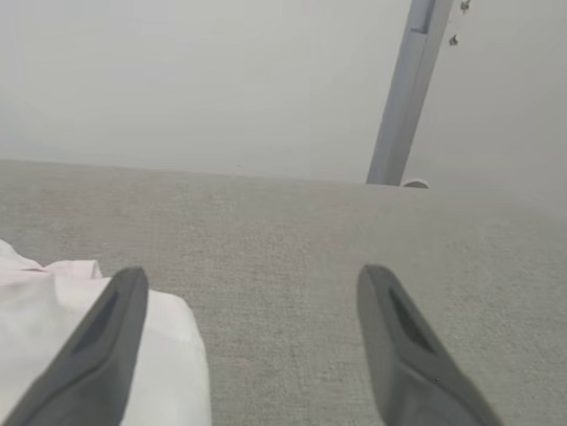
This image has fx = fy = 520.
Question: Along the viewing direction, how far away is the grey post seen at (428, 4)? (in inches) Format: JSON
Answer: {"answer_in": 19.9}

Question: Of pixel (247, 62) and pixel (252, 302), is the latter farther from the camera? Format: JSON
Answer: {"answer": false}

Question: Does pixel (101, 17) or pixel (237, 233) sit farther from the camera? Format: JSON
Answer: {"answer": "pixel (101, 17)"}

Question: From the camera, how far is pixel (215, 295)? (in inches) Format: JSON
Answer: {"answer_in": 11.1}

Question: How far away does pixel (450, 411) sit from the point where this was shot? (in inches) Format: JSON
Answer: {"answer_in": 3.0}

